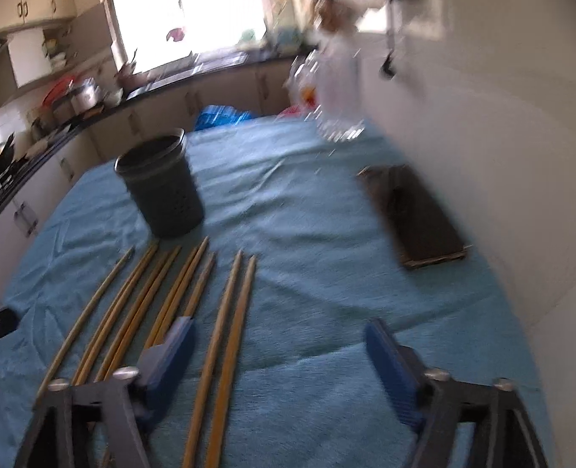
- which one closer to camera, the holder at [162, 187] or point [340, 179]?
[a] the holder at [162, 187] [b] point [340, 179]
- a
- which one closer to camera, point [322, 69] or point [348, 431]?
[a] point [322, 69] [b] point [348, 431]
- b
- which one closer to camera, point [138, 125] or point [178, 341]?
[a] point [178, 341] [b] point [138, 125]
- a
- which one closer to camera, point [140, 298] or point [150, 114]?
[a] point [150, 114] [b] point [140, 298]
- b
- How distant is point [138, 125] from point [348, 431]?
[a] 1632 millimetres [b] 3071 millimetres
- a
